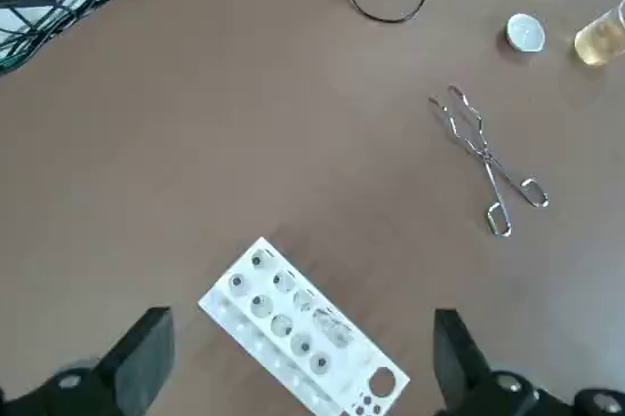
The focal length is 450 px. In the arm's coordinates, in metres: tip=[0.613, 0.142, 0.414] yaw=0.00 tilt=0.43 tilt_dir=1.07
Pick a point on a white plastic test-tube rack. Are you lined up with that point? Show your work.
White plastic test-tube rack: pixel (263, 302)
Where the gripper would land: (259, 295)
Gap right in the image ≈ 0.004 m
Gap up in the image ≈ -0.007 m
Image right, in the arm's axes = (cos(yaw), sin(yaw)) = (cos(0.00), sin(0.00)) = (1.000, 0.000)
Image up, in the arm's axes = (-sin(yaw), cos(yaw)) = (0.000, 1.000)
Move = gap right × image right + gap up × image up = 0.004 × (1.000, 0.000) + (-0.007) × (0.000, 1.000) = (0.004, -0.007) m
Goal = tip + move = (0.613, 0.142) + (0.004, -0.007) = (0.617, 0.135) m
Length of the move = √(0.004² + (-0.007)²) = 0.008 m
Lined up (within 0.02 m)? 0.008 < 0.02, so yes
